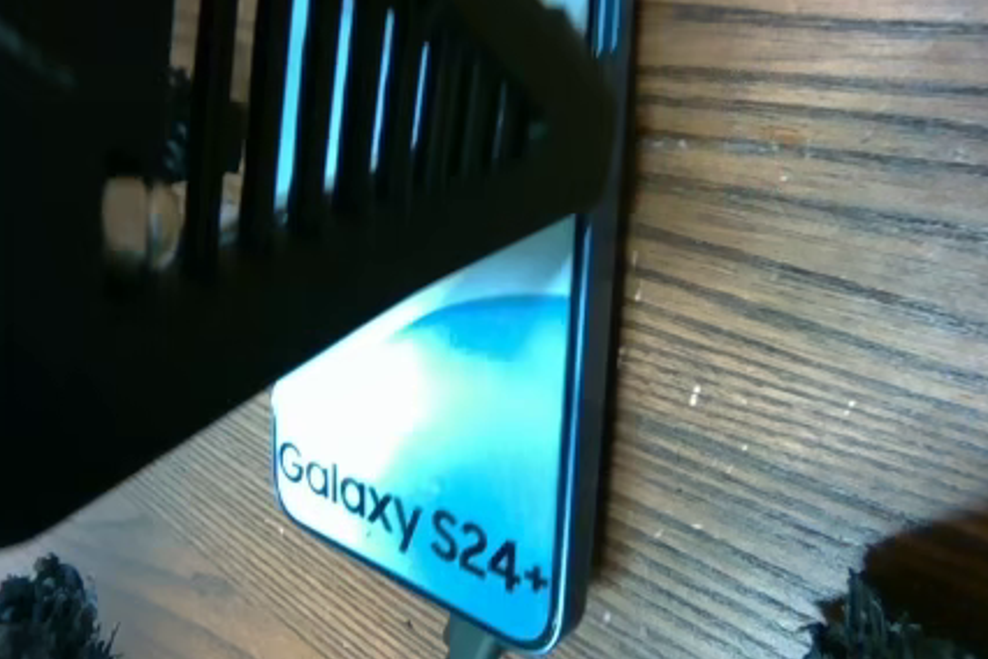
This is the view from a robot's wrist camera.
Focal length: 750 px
Would the phone remain out ahead of the end effector after it moves 0.09 meters forward? True or false?
Answer: false
